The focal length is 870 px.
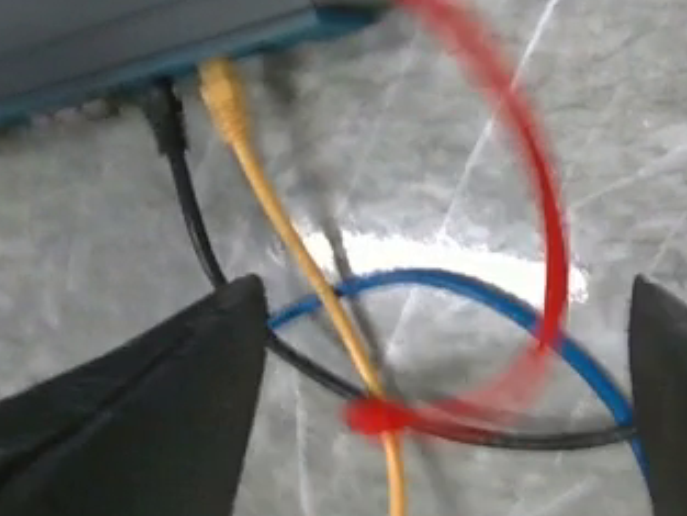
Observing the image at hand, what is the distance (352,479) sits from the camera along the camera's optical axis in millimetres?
368

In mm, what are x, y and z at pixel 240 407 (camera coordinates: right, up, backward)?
(-15, -23, -139)

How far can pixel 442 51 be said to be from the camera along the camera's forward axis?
30.9 centimetres

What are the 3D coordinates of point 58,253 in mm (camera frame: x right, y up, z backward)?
(-129, 3, -419)

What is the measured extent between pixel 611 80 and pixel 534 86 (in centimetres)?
2.7

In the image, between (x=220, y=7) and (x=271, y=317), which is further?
(x=271, y=317)

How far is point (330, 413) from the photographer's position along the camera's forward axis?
36.6 centimetres

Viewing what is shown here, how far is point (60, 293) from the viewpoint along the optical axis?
1.388 feet

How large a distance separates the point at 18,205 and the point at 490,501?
25.3cm

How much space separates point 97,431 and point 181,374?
0.86 inches

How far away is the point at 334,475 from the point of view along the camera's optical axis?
1.220ft

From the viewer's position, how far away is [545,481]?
0.33m

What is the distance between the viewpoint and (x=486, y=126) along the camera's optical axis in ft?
1.01

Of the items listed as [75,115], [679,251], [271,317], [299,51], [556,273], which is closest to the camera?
[679,251]

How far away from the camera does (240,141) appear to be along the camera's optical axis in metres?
0.33

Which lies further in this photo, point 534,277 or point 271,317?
point 271,317

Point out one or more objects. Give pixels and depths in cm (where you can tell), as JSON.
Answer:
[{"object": "yellow plug", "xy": [222, 93], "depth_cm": 32.1}, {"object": "blurred red cable", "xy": [508, 84]}]

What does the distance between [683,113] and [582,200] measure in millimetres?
46
